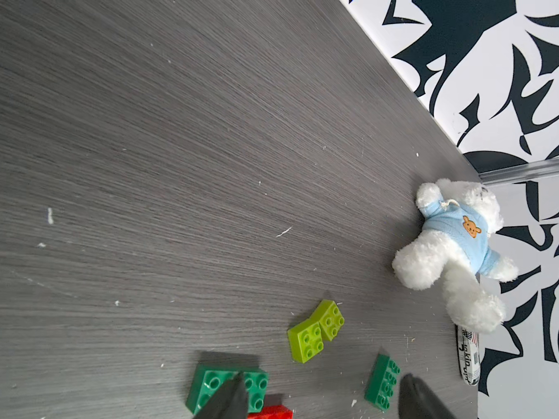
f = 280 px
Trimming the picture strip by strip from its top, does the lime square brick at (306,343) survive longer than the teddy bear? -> Yes
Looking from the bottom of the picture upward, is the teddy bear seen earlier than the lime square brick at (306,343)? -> No
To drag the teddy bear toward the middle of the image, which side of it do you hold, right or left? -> Left
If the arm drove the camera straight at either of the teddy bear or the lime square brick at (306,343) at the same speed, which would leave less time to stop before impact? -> The lime square brick
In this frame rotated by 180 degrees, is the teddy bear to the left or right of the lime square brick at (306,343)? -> Left
